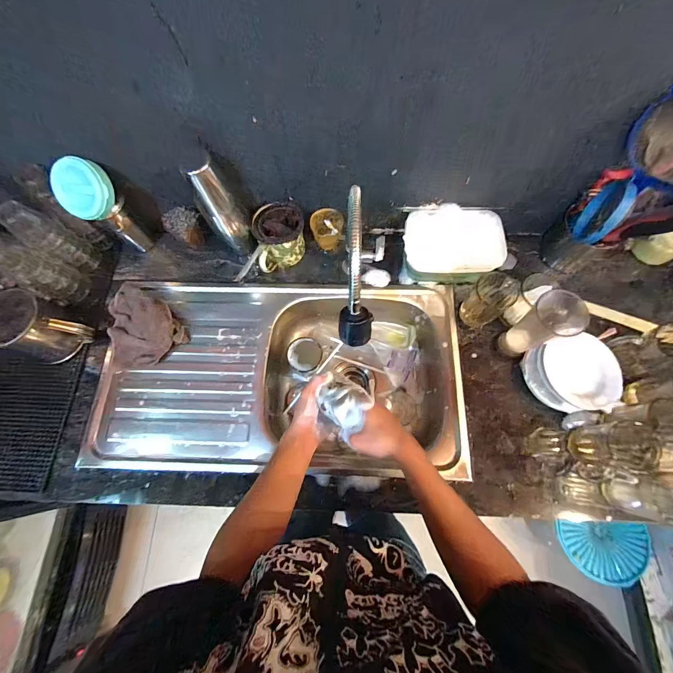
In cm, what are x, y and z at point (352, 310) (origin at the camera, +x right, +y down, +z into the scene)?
(2.2, -3.6, 43.4)

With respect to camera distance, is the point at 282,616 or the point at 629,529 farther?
the point at 629,529

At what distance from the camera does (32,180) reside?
2.022 ft

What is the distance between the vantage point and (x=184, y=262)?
751mm

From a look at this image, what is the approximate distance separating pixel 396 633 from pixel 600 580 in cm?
123.8

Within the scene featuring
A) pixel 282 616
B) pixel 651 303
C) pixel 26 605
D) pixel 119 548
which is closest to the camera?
pixel 282 616

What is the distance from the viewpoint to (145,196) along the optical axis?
709 mm

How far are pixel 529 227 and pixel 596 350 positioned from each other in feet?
0.948

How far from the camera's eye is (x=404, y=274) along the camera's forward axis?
722mm

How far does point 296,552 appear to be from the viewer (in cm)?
32.9

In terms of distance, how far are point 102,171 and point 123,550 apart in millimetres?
1372

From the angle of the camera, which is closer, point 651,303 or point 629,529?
point 651,303

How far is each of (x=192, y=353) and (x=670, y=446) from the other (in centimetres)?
88.8

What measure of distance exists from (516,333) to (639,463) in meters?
0.293

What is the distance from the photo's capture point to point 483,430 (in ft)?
2.005

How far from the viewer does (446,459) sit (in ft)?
1.982

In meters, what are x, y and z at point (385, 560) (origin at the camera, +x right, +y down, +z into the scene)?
(0.064, 0.289, 0.407)

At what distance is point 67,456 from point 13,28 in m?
0.694

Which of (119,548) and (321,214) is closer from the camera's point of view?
(321,214)

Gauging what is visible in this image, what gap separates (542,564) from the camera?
1.214 metres

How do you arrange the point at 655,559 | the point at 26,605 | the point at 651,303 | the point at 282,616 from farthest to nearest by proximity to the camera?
the point at 655,559
the point at 26,605
the point at 651,303
the point at 282,616

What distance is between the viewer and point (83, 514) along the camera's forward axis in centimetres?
110.6

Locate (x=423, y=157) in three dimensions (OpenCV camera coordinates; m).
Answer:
(0.179, -0.370, 0.650)
